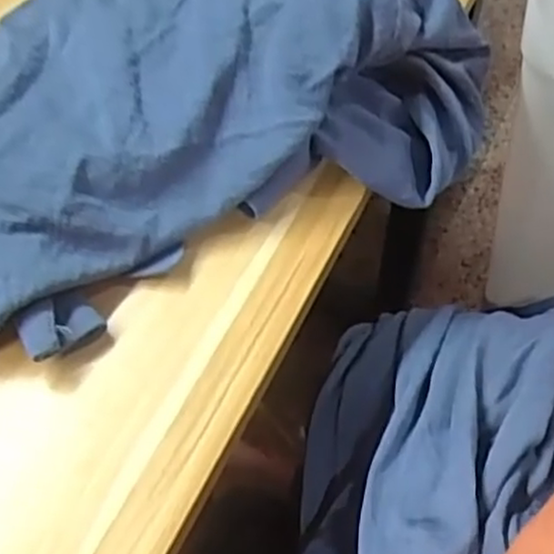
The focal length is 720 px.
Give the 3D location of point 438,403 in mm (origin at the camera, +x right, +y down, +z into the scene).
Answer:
(95, 74, 411)

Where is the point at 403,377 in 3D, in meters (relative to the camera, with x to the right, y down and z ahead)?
(0.079, 0.062, 0.441)

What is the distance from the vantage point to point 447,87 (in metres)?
0.471

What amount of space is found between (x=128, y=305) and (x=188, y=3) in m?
0.175

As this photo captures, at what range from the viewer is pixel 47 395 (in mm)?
370

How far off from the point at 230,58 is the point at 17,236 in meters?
0.144

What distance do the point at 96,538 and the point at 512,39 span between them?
162.3cm

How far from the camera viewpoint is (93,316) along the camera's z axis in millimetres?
374

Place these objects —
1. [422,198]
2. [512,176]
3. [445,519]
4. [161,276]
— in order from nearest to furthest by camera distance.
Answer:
[445,519], [161,276], [422,198], [512,176]

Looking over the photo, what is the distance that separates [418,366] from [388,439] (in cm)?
5.3

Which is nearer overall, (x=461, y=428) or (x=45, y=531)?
(x=45, y=531)

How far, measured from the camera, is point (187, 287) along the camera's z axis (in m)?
0.398

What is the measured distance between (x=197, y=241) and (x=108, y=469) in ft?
0.442

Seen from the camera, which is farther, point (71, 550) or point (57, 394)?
point (57, 394)

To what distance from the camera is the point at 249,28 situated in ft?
1.384

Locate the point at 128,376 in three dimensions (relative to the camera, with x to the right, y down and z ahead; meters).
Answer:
(-0.072, 0.050, 0.367)

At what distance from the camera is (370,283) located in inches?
50.12

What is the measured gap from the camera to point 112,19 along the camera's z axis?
439mm

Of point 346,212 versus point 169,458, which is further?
point 346,212

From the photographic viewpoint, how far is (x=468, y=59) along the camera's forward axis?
48.8cm

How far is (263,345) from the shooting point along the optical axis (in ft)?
1.228

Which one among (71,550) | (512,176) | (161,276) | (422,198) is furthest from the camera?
(512,176)

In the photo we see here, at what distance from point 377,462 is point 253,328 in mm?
110
